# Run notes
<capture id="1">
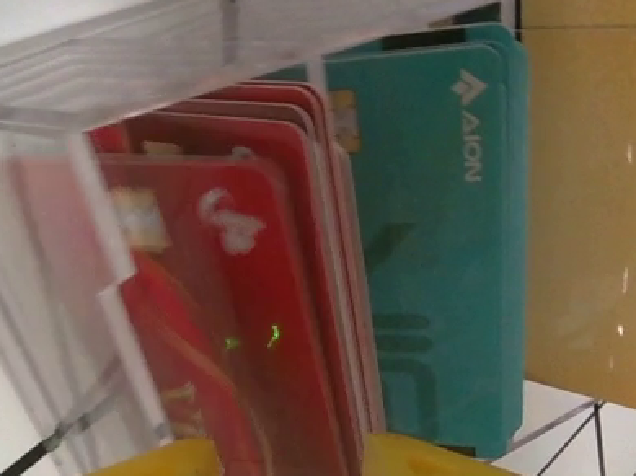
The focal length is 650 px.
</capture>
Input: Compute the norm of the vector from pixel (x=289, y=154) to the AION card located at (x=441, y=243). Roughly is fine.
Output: Just about 0.04m.
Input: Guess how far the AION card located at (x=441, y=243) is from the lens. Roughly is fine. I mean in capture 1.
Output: Somewhere near 0.11m.
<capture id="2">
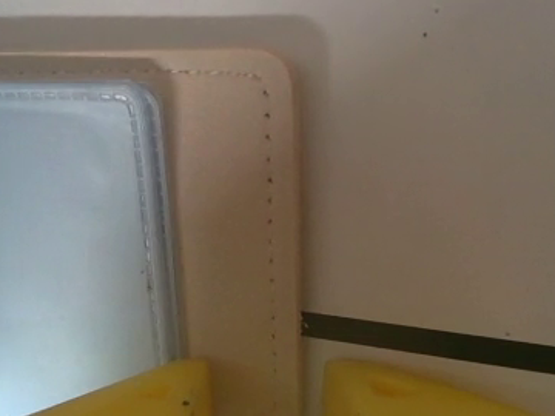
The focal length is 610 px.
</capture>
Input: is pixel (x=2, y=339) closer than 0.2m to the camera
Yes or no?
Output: yes
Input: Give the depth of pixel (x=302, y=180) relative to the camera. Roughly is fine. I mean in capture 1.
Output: That's 0.09m.
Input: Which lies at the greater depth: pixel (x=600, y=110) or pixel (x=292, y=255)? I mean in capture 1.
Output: The more distant is pixel (x=600, y=110).
